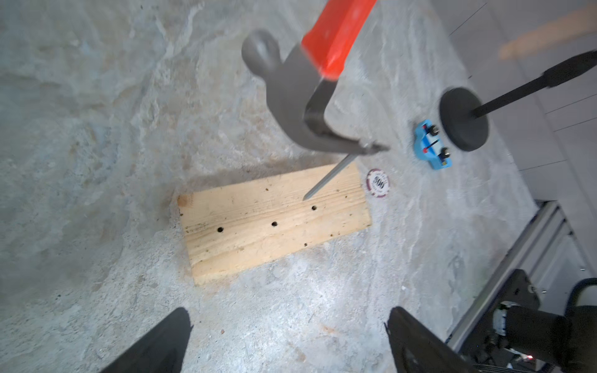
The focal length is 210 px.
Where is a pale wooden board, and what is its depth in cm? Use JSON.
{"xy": [243, 207], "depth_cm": 19.9}
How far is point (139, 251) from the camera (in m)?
0.199
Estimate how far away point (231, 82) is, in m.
0.253
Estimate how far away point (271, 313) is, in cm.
23.0
